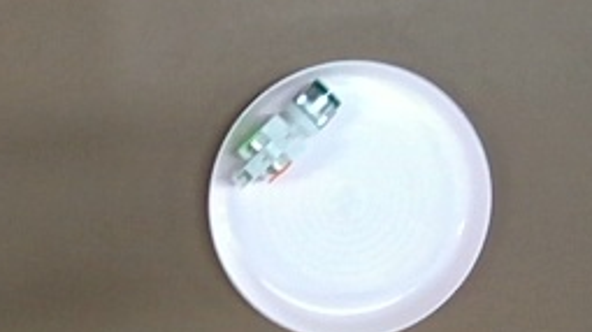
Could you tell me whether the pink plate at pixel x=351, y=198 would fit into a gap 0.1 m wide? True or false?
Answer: false
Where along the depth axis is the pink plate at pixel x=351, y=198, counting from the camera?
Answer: The pink plate at pixel x=351, y=198 sits about 0.600 m away.
